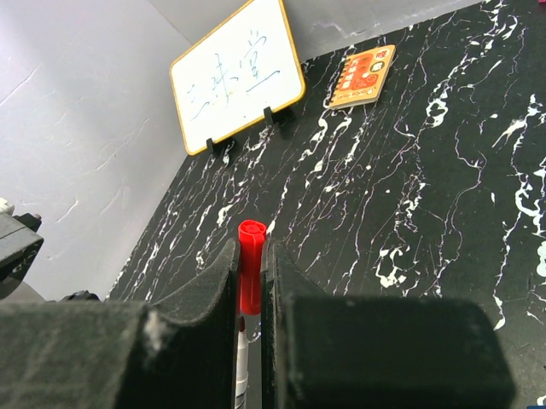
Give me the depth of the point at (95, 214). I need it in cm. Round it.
Somewhere near 69 centimetres.

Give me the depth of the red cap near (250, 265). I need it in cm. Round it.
Somewhere near 14 centimetres.

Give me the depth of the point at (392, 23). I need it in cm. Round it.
Somewhere near 52 centimetres.

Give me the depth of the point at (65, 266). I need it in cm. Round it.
Somewhere near 66 centimetres.

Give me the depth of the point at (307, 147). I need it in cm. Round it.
Somewhere near 50 centimetres.

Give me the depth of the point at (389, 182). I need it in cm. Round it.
Somewhere near 37 centimetres.

